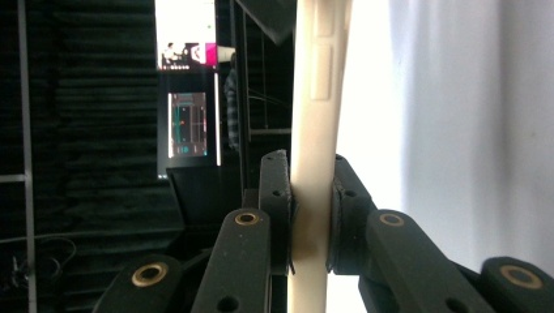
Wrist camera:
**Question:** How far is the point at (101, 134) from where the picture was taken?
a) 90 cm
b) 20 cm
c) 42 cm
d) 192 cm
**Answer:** d

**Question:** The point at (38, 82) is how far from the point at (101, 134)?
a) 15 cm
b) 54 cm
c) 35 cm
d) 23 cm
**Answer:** b

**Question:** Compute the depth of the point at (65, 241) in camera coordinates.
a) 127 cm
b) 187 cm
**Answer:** b

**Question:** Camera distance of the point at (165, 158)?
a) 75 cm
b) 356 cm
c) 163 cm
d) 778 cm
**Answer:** c

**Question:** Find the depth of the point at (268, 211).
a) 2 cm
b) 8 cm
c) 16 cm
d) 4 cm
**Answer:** b

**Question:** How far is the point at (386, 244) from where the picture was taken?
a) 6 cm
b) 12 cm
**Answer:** a

